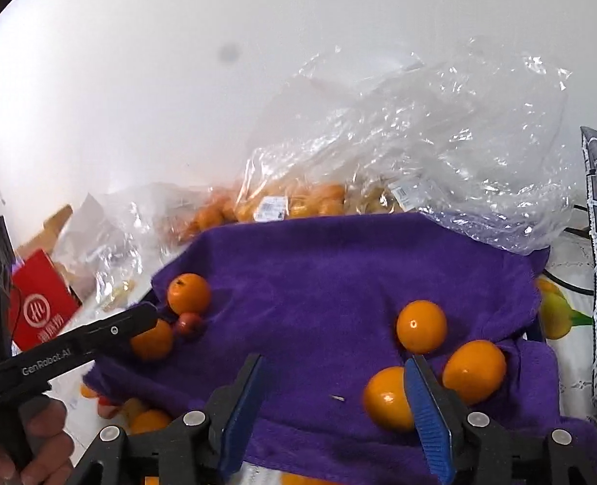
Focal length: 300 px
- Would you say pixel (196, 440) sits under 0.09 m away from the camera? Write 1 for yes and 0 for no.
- 1
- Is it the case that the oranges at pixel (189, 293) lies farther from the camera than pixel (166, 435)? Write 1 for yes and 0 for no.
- 1
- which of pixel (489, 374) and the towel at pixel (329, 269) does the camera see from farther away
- Looks like the towel at pixel (329, 269).
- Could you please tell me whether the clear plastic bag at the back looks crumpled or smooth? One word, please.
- Crumpled
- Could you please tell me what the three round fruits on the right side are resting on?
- On the purple cloth
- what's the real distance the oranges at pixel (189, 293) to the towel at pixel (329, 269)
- roughly 0.130 m
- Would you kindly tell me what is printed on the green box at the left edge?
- The box is red, with white markings.
